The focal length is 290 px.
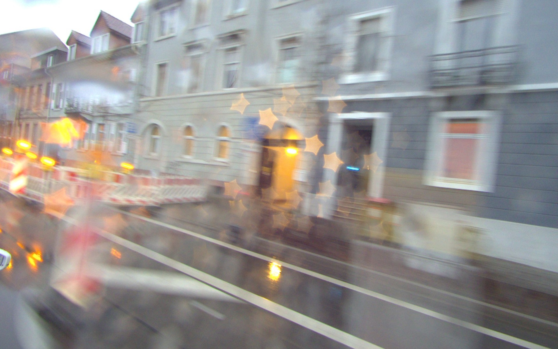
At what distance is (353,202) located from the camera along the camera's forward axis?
37.3ft

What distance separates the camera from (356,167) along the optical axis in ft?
39.4

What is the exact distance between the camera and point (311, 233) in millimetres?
6666

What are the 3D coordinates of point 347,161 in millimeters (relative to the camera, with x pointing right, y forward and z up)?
(2814, 11994, 821)

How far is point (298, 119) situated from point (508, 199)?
7569 mm

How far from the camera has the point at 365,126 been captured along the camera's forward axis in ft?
38.5

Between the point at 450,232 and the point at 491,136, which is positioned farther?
the point at 491,136

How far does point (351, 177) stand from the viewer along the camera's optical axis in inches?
478

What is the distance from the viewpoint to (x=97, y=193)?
277 centimetres

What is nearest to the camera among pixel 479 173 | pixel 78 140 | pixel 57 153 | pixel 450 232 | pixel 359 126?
pixel 450 232

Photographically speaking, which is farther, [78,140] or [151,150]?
[78,140]

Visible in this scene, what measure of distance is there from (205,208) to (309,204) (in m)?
4.11

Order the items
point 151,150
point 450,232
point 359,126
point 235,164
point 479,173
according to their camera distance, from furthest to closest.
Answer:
point 151,150, point 235,164, point 359,126, point 479,173, point 450,232

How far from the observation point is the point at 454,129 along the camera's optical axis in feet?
30.1

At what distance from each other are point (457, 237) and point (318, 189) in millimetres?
6037

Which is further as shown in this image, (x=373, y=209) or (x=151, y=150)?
(x=151, y=150)

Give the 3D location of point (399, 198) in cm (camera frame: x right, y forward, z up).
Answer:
(406, 975, -53)

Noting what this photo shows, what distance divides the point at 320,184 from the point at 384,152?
266 centimetres

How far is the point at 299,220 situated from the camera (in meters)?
7.45

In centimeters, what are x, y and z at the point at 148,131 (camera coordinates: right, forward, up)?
(-832, 1818, 307)

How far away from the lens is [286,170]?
1645cm

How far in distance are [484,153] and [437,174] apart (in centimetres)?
135

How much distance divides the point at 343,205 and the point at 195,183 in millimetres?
5941
